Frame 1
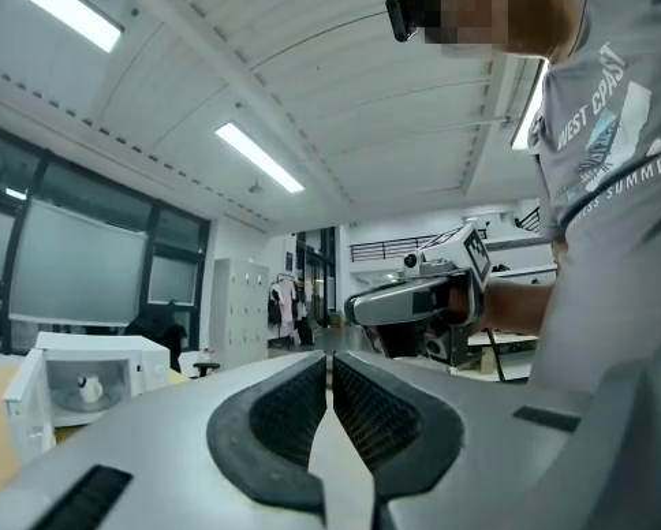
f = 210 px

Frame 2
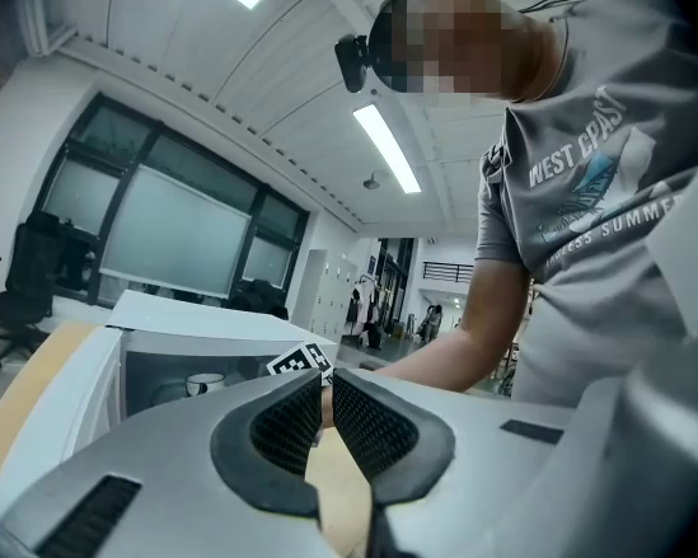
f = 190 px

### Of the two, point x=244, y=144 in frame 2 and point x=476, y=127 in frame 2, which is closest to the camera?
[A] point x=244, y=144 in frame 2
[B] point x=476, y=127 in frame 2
[B] point x=476, y=127 in frame 2

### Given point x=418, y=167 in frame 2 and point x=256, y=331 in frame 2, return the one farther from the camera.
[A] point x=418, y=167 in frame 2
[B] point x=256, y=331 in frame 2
[A] point x=418, y=167 in frame 2

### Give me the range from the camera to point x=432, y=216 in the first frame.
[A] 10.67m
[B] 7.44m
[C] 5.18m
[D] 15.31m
[C] 5.18m

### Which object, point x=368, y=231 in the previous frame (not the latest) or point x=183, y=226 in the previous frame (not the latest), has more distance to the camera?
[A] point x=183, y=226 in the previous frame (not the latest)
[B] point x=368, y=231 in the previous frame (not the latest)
[B] point x=368, y=231 in the previous frame (not the latest)

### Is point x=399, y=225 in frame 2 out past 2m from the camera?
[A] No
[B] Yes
[B] Yes

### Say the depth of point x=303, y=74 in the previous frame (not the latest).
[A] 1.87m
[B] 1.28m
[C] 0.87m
[B] 1.28m

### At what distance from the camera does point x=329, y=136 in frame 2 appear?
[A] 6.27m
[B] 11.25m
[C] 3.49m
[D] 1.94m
[D] 1.94m

